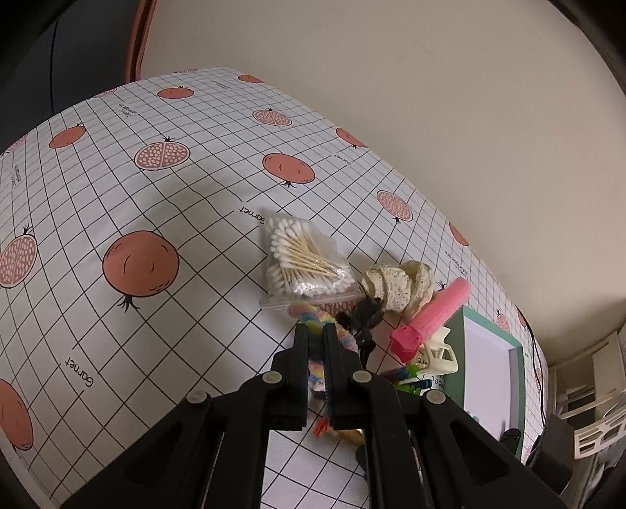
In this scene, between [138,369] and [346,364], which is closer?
[346,364]

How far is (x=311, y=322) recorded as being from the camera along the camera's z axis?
5.13 inches

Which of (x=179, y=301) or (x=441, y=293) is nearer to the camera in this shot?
(x=179, y=301)

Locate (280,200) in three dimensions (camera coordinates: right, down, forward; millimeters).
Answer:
(-34, -76, 258)

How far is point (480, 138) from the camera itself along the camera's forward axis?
1.114 ft

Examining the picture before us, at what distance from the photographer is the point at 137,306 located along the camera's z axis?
0.478ft

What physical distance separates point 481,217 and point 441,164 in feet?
0.485

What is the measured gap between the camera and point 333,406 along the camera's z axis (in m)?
0.069

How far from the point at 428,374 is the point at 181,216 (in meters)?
0.301

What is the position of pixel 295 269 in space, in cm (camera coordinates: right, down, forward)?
(-1.3, 0.0, 19.3)

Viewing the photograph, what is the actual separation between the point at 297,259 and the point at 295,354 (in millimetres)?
112

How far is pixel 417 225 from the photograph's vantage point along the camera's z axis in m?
0.358

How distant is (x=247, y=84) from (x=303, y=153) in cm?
28.6

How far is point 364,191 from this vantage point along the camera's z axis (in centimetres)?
33.9

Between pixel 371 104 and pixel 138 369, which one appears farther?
pixel 371 104

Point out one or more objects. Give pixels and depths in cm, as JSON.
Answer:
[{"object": "plain cream wall", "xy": [391, 78], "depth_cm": 36.3}, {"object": "tablecloth", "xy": [129, 188], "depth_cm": 18.4}]

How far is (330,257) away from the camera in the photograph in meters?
0.207

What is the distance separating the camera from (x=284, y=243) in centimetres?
19.5
